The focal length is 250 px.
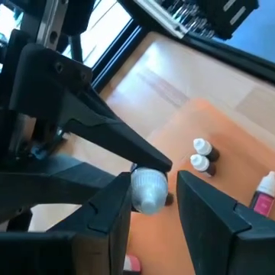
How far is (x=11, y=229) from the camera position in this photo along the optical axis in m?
0.175

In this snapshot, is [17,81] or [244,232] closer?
[244,232]

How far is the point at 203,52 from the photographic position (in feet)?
1.356

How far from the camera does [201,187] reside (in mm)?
90

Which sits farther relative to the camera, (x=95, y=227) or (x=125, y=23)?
(x=125, y=23)

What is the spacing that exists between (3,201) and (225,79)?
13.07 inches

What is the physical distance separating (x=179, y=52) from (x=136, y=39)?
13.8 cm

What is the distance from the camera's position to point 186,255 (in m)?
0.290

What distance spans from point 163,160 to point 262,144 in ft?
0.706

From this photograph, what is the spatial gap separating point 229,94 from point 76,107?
0.930ft

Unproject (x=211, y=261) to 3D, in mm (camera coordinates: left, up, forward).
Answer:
(-23, -38, 76)

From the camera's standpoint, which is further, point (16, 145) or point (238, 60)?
point (238, 60)

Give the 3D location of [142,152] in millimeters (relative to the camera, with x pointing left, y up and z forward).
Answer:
(-2, -7, 117)

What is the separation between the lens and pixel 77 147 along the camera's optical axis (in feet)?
1.768

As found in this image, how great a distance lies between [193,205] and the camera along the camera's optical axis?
8.7cm

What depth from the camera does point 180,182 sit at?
101 mm

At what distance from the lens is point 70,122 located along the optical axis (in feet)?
0.385
